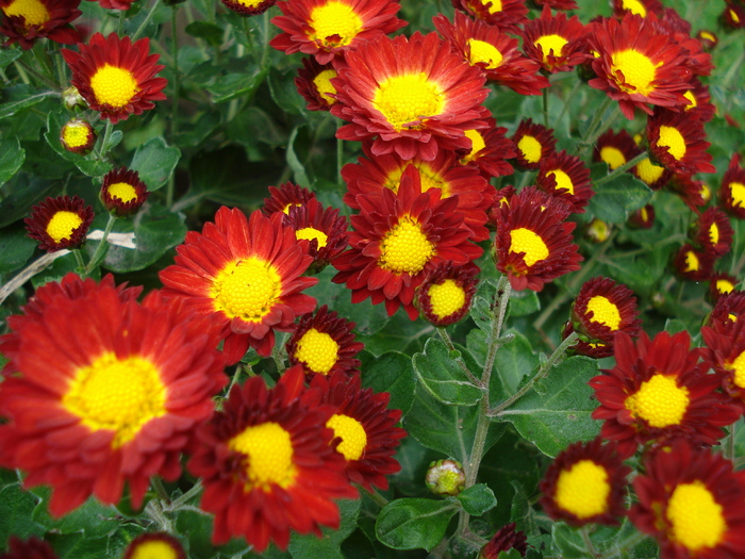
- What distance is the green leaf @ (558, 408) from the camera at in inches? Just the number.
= 9.1
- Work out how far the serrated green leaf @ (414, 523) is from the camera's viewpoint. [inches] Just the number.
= 8.6
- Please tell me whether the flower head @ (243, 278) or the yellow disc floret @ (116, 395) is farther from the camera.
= flower head
